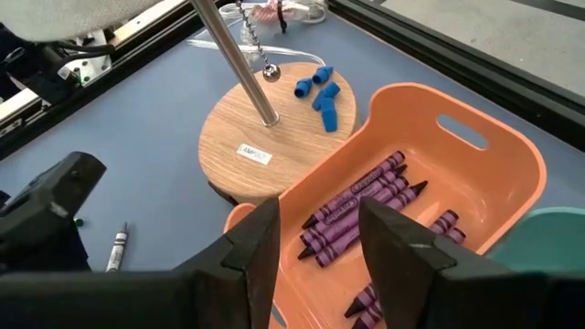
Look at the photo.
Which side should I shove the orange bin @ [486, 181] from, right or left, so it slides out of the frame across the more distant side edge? right
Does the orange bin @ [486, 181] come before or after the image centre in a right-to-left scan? before
